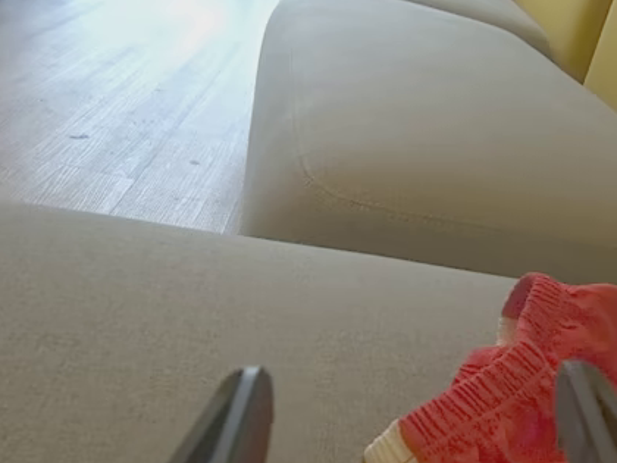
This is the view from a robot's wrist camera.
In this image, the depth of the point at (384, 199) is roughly sixty-five centimetres.
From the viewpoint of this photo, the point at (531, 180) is seventy centimetres away.
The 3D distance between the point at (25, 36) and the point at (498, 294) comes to one hundred seventy-four centimetres.
